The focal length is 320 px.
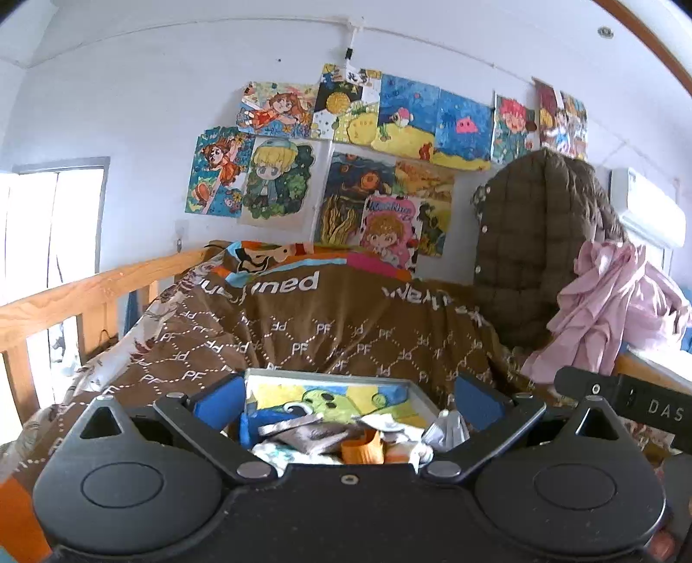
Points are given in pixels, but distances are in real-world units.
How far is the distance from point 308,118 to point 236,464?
1361 mm

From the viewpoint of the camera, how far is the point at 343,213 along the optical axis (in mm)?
1267

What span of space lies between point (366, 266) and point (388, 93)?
2.682 ft

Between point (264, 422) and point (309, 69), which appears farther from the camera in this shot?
point (309, 69)

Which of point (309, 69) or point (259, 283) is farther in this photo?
point (309, 69)

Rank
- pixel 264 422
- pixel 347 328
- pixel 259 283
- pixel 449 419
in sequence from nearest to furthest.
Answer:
pixel 264 422 < pixel 449 419 < pixel 347 328 < pixel 259 283

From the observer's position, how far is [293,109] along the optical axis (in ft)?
3.804

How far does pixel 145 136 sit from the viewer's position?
1121 millimetres

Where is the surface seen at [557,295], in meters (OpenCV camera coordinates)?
(0.580, -0.010, 0.774)

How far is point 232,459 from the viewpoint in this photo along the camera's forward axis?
0.063 metres

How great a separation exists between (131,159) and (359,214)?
1095mm

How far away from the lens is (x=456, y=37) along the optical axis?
111.4cm

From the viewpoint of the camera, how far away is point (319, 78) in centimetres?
113.7

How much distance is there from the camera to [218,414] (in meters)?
0.111

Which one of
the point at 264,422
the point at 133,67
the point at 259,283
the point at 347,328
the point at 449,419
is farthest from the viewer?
the point at 133,67

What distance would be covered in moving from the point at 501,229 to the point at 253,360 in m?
0.866

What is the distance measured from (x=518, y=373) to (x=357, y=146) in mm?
1026

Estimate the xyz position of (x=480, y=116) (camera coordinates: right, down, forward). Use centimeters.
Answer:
(59.2, -82.7, 121.4)

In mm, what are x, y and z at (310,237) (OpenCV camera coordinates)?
(-158, -246, 1277)

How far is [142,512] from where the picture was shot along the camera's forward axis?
0.039m

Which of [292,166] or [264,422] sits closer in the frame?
[264,422]

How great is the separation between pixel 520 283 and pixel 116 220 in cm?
169.0

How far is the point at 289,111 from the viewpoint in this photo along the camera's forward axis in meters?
1.160
